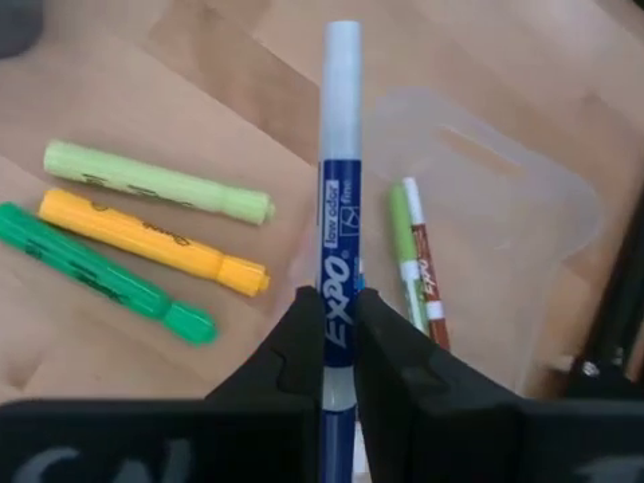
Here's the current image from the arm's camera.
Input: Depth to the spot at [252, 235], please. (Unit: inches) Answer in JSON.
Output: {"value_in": 10}
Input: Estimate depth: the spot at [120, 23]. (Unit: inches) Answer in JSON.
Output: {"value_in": 10}
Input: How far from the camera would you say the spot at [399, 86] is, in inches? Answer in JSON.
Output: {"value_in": 12}
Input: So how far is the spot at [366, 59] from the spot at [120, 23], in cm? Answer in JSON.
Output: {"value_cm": 16}
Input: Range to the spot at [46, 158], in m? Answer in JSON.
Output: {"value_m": 0.21}
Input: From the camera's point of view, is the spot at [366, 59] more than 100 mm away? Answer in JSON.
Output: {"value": true}
